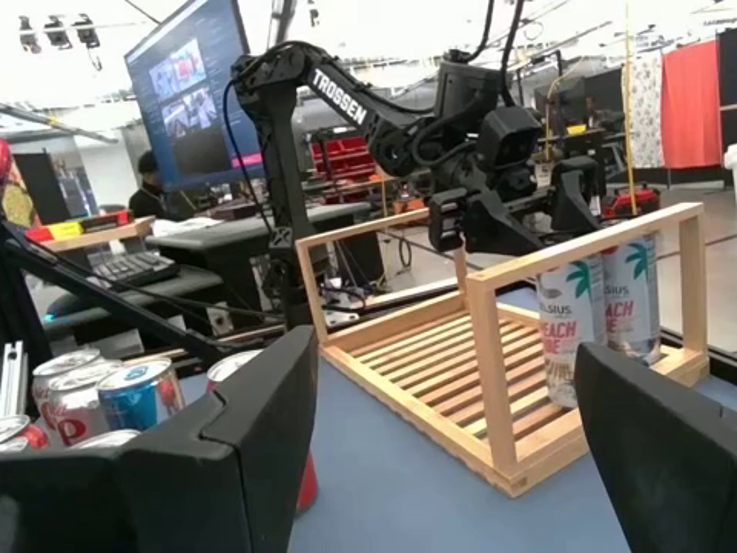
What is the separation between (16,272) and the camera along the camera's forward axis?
27.50 inches

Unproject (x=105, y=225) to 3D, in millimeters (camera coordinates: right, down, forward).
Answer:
(-1278, -250, 2548)

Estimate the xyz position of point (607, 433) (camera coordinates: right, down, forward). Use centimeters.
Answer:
(4.7, 3.1, 9.3)

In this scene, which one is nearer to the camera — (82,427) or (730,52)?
(82,427)

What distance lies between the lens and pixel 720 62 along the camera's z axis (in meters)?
4.680

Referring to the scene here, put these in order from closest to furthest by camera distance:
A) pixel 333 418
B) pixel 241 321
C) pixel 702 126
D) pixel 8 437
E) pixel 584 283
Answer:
pixel 8 437, pixel 584 283, pixel 333 418, pixel 241 321, pixel 702 126

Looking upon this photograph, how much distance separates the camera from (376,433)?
480mm

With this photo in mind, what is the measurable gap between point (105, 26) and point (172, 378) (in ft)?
17.607

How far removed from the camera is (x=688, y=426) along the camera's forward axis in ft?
0.240

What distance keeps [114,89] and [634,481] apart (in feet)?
18.311

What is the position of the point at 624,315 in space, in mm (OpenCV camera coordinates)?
(232, 36, 432)

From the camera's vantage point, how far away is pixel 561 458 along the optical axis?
369mm

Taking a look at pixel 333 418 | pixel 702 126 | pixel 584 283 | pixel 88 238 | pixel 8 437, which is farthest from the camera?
pixel 702 126

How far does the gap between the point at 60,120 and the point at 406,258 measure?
3.446 metres

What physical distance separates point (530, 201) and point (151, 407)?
1.162ft

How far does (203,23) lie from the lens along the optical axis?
125.4cm

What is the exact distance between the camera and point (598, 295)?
405mm

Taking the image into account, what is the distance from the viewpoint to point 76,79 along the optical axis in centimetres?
472.0

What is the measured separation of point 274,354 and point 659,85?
6.306 metres

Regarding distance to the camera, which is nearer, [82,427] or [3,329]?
[82,427]

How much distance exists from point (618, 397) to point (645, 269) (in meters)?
0.385

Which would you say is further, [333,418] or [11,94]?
[11,94]

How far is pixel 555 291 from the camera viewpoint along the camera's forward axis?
396mm
